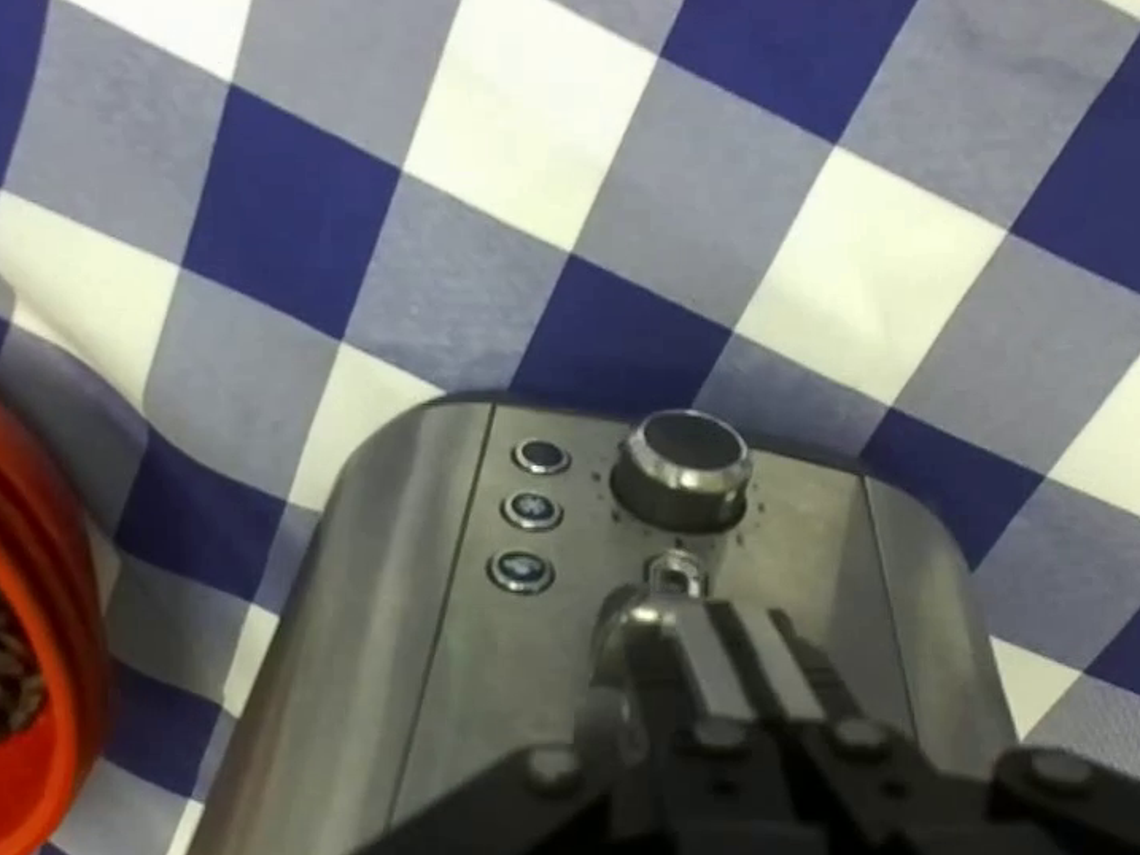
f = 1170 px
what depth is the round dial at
About 21.1 cm.
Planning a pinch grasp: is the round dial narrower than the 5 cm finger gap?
Yes.
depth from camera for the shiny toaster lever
About 18.5 cm.
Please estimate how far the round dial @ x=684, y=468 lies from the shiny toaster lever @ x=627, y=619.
About 3.9 cm.
